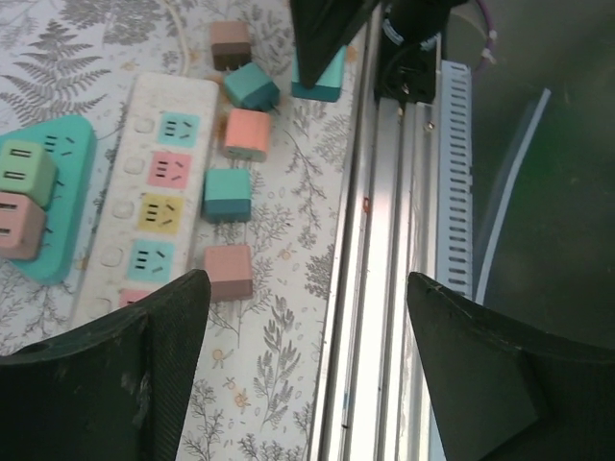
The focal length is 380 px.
[request] A person stands across from the camera looking straight at it. To that person, is the long white power strip on the left or right side of the teal socket block @ column 29, row 170?
[reply] Left.
[request] With a barrier placed midway between the long white power strip and the teal socket block @ column 29, row 170, which side of it in the image, right or left, would the arm reach to grab the teal socket block @ column 29, row 170?
[reply] Left.
[request] If the photo is revealed on screen with a downward wipe, which of the long white power strip or the teal socket block @ column 29, row 170 shows up first?
[reply] The teal socket block.
